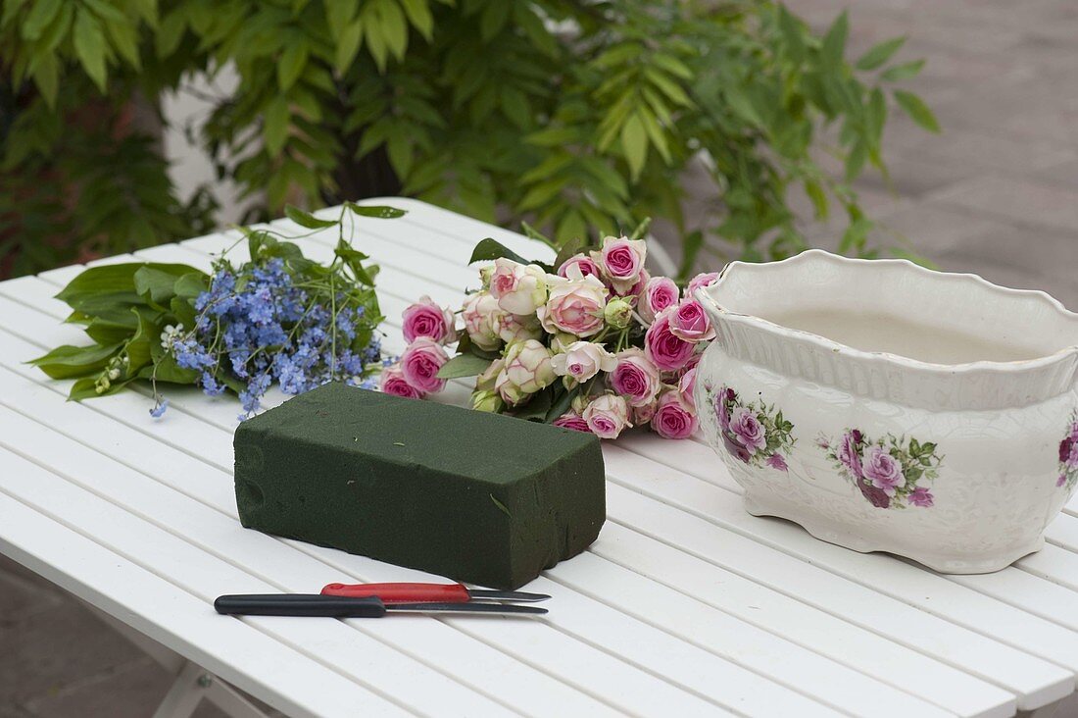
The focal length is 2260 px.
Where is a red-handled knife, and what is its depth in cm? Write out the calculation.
Location: (426, 591)
Opposite edges: (322, 589), (549, 596)
Apparent size = √((549 − 322)² + (596 − 589)²) = 227 px
Real size ≈ 13.3 cm
Depth = focal length × real size / apparent size = 2260 × 13.3 / 227 = 132.4 cm
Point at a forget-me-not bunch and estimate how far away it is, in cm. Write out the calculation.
Location: (276, 333)
Opposite edges: (162, 343), (375, 324)
Apparent size = √((375 − 162)² + (343 − 324)²) = 214 px
Real size ≈ 15.3 cm
Depth = focal length × real size / apparent size = 2260 × 15.3 / 214 = 161.6 cm
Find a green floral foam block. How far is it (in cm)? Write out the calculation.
Location: (421, 484)
Opposite edges: (237, 458), (603, 510)
Apparent size = √((603 − 237)² + (510 − 458)²) = 370 px
Real size ≈ 22.3 cm
Depth = focal length × real size / apparent size = 2260 × 22.3 / 370 = 136.2 cm
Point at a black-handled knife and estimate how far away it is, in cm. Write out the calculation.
Location: (349, 607)
Opposite edges: (214, 603), (543, 610)
Apparent size = √((543 − 214)² + (610 − 603)²) = 329 px
Real size ≈ 19.1 cm
Depth = focal length × real size / apparent size = 2260 × 19.1 / 329 = 131.2 cm
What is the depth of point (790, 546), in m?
1.404
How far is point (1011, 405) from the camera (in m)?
1.316
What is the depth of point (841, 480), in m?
1.365
